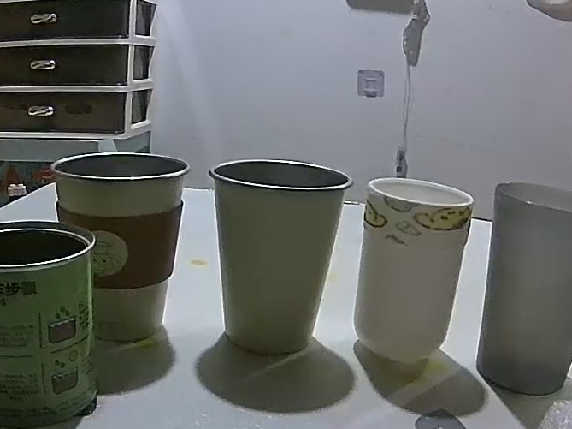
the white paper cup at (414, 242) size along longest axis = 11.2 cm
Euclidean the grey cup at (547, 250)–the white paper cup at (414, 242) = 7.6 cm
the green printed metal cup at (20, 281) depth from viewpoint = 27.4 cm
